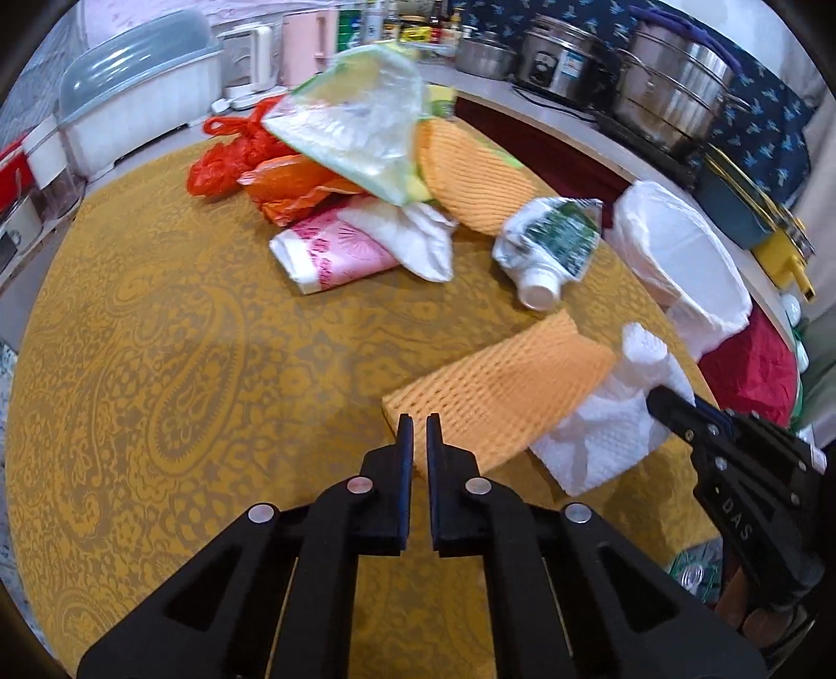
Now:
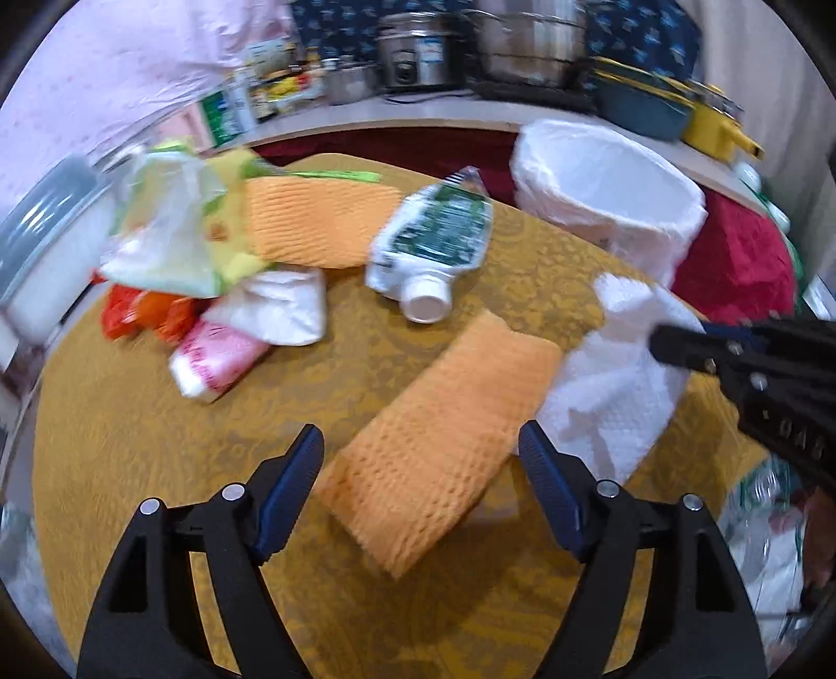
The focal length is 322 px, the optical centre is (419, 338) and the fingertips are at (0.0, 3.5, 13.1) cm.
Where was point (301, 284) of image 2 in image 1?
[443, 229]
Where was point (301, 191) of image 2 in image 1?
[471, 150]
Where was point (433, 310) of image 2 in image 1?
[543, 301]
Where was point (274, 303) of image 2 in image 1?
[418, 233]
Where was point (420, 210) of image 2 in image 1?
[545, 212]
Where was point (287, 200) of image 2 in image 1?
[461, 152]
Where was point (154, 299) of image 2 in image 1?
[291, 174]
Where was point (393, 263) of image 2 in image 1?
[527, 249]
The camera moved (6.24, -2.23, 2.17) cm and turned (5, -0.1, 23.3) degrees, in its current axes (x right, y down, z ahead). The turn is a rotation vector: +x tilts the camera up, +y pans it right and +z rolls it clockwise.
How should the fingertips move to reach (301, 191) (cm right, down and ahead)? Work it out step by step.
Same point in image 1: (471, 150)
Lens distortion: too large to triangulate
Depth by eye ≈ 18.3 cm
Right of the camera ≈ -7.6 cm
Down from the camera ≈ -9.5 cm
From the fingertips = (right, down, depth) - fingertips = (-7.6, -9.5, 18.3) - (0.0, 3.5, 13.1) = (-7.6, -13.0, 5.2) cm
Between the fingers? no
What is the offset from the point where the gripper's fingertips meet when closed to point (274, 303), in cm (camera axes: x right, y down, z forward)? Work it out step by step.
Same point in image 1: (418, 233)
Lens distortion: too large to triangulate
Depth by eye ≈ 17.0 cm
Right of the camera ≈ -8.3 cm
Down from the camera ≈ -2.0 cm
From the fingertips = (right, down, depth) - fingertips = (-8.3, -2.0, 17.0) - (0.0, 3.5, 13.1) = (-8.3, -5.5, 3.9) cm
Between the fingers? no
